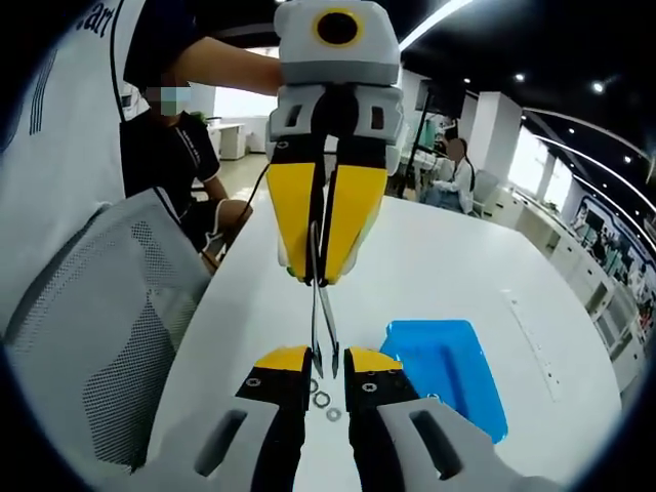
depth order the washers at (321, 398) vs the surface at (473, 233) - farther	the surface at (473, 233)
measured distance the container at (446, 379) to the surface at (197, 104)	208.8 inches
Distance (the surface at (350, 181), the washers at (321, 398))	8.1 inches
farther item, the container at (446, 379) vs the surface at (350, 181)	the container at (446, 379)
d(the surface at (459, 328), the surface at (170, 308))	15.0 inches
